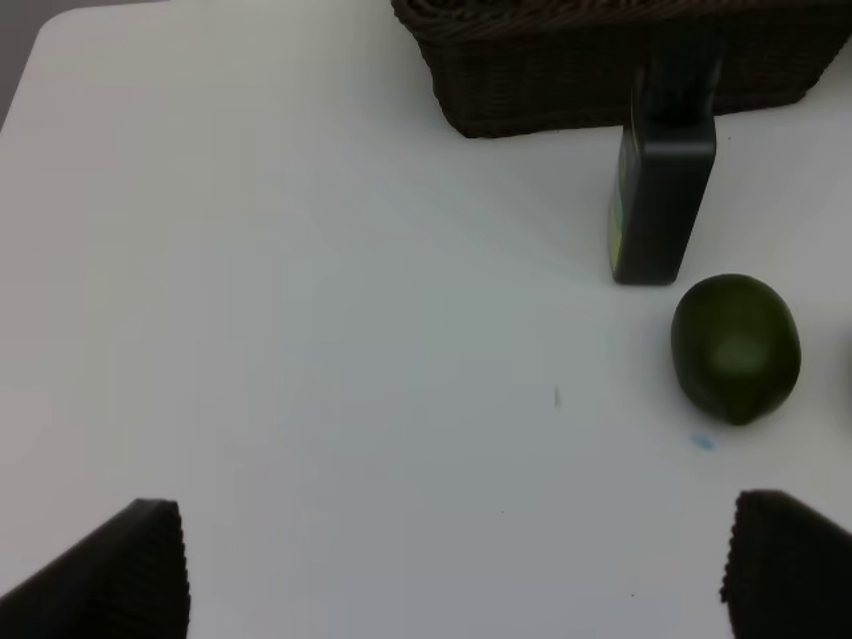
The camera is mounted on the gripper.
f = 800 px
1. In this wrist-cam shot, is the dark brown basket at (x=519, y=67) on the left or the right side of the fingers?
Should be right.
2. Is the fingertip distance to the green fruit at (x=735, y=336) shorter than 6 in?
no
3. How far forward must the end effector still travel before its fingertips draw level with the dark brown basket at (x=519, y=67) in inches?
14.9 in in the pointing direction.
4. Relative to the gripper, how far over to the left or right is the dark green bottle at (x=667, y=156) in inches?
Something like 4.1 in right.
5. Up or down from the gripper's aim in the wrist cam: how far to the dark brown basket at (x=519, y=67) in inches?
Target offset 1.2 in up.
